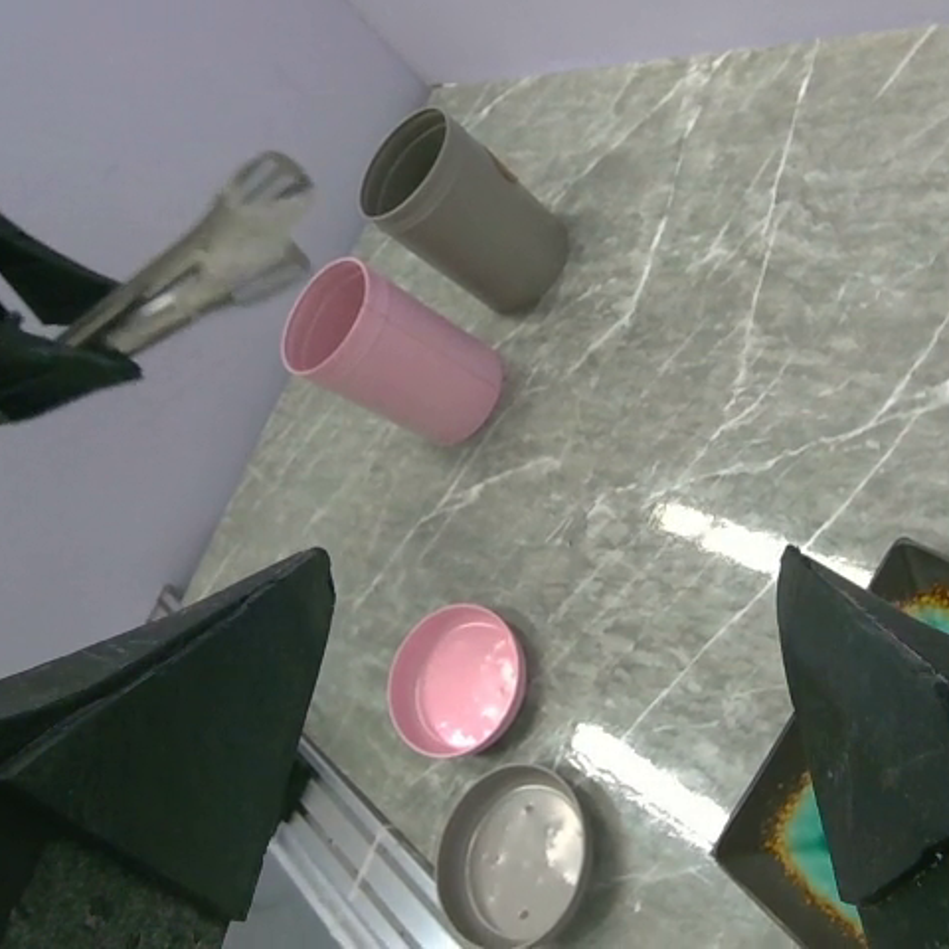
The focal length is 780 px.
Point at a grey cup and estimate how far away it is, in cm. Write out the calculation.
Location: (437, 192)
Edges: (382, 146), (552, 282)
Span in the image = sqrt((552 - 382)^2 + (282 - 146)^2) = 218 px
Real span ≈ 18.5 cm
Distance from the camera = focal length * real span / span in the image = 780 * 18.5 / 218 = 66.2 cm
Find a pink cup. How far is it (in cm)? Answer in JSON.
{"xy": [358, 337], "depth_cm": 59.0}
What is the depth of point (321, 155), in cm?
93.0
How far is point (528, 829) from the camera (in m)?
0.519
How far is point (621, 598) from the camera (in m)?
0.546
